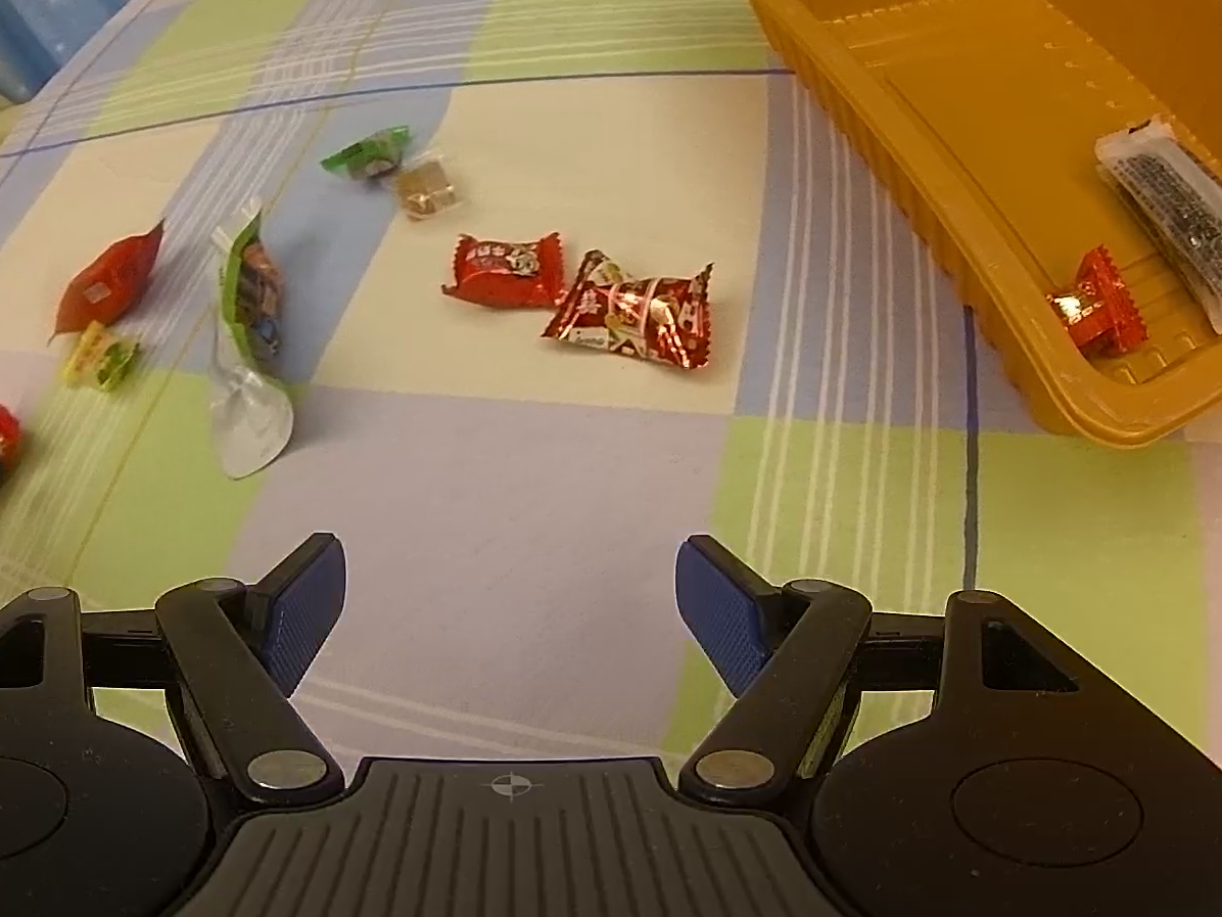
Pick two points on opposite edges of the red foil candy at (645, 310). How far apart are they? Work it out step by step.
Real size: about 4.8 cm
Edge pixels: (563, 300), (709, 318)
Size in the image = sqrt((709 - 563)^2 + (318 - 300)^2) = 147 px
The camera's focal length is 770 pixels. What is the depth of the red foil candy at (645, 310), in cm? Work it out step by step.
Depth = focal length * real size / size in the image = 770 * 4.8 / 147 = 25.1 cm
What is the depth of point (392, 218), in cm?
30.9
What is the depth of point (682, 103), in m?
0.304
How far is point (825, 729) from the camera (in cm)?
6.5
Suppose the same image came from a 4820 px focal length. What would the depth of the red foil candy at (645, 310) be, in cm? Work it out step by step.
Depth = focal length * real size / size in the image = 4820 * 4.8 / 147 = 157.4 cm
